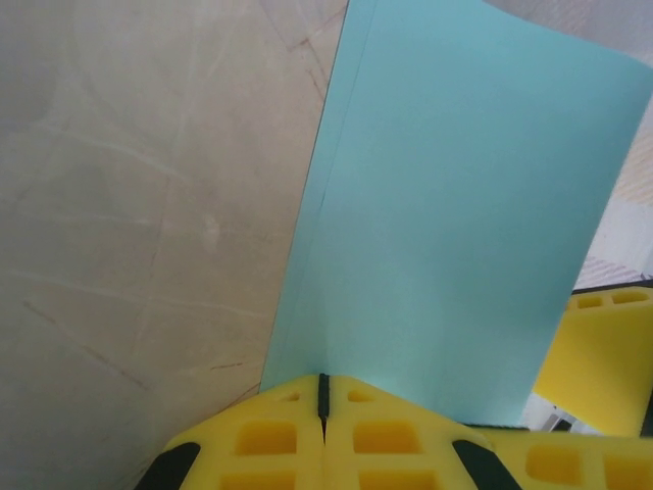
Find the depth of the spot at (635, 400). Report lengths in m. 0.134 m
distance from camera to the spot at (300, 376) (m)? 0.087 m
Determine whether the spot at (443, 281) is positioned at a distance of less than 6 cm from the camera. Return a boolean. false
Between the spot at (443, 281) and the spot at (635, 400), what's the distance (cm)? 9.4 cm
